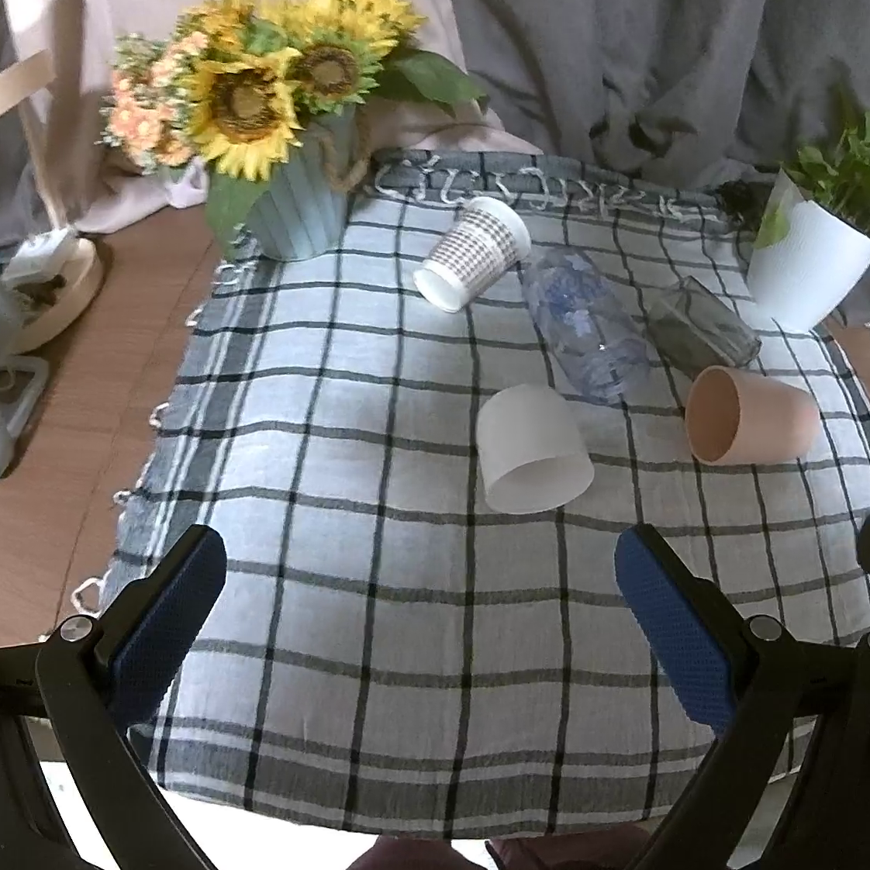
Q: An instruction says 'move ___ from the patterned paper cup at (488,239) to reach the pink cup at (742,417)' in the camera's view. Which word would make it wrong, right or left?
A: left
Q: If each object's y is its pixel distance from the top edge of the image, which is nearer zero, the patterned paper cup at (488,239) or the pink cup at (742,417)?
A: the patterned paper cup
